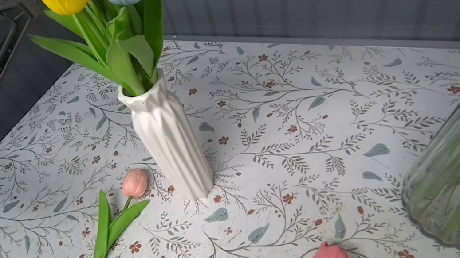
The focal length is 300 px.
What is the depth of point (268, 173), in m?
0.421
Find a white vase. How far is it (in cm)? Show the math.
Location: (159, 118)
Edge pixels: (147, 150), (190, 127)
Size in pixels = sqrt((190 - 147)**2 + (150 - 127)**2) = 49 px
Real size ~ 5.5 cm
Distance = focal length * real size / size in pixels = 300 * 5.5 / 49 = 33.7 cm
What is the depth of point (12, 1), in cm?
21.3
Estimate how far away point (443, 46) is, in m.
0.463
